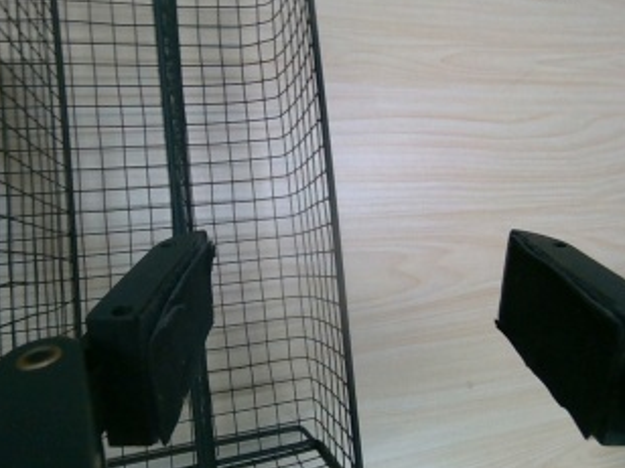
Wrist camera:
Figure out whether the spot at pixel (475, 349) or the spot at pixel (220, 339) is nearer the camera.
The spot at pixel (220, 339)

Figure out whether the spot at pixel (289, 416) or the spot at pixel (492, 333) is nearer the camera.
The spot at pixel (289, 416)

Figure out whether the spot at pixel (149, 159) or the spot at pixel (404, 317) is nearer the camera.
The spot at pixel (149, 159)

How far off is the spot at pixel (471, 102) from whoever took this picture?
0.371m

how far is the spot at pixel (289, 416) from the spot at pixel (471, 102) in real life
0.291m

